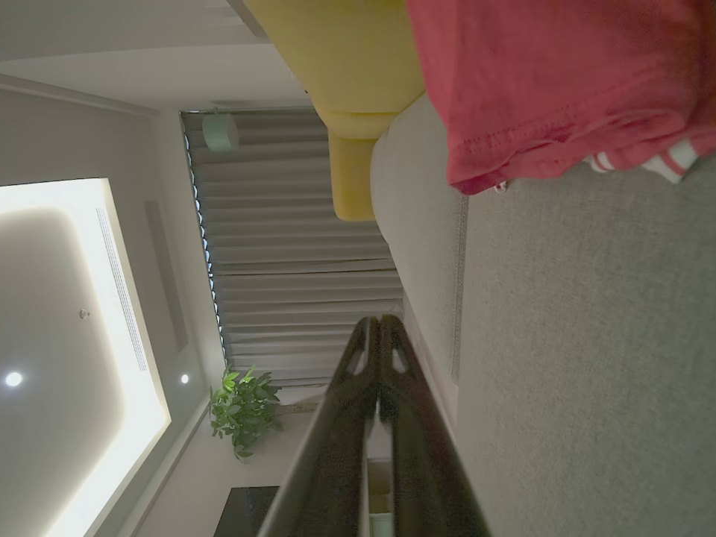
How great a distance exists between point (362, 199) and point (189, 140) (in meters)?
1.825

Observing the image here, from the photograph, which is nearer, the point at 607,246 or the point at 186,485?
the point at 607,246

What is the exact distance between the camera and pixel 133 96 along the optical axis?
2658mm

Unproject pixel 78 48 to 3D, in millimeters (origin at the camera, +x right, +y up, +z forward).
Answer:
(-1181, 929, 1625)

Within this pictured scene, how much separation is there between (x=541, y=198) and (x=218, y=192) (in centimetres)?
378.1

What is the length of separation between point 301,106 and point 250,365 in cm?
275.2

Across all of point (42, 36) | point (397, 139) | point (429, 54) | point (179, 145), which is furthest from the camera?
point (179, 145)

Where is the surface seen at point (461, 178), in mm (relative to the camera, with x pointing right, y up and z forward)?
(47, 41, 169)

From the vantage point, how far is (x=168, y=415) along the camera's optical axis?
3.246 m

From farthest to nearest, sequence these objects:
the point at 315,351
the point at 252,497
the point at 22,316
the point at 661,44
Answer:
the point at 315,351, the point at 252,497, the point at 22,316, the point at 661,44

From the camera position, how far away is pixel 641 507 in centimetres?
13.1

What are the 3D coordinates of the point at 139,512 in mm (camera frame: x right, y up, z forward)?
(-1594, -1778, 2557)

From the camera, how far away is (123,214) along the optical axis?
9.852 ft

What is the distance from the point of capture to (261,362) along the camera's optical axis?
13.679 feet

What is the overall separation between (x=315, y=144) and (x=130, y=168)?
1.554 metres

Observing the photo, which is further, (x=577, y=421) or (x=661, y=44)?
(x=577, y=421)

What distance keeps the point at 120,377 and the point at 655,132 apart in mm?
3424

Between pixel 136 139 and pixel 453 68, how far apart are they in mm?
3701

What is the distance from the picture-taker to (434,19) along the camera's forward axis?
0.609 feet

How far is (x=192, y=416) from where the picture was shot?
3.848 meters

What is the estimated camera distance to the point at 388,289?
154.20 inches

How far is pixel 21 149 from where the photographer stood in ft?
6.891

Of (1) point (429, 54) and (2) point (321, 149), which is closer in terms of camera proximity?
(1) point (429, 54)
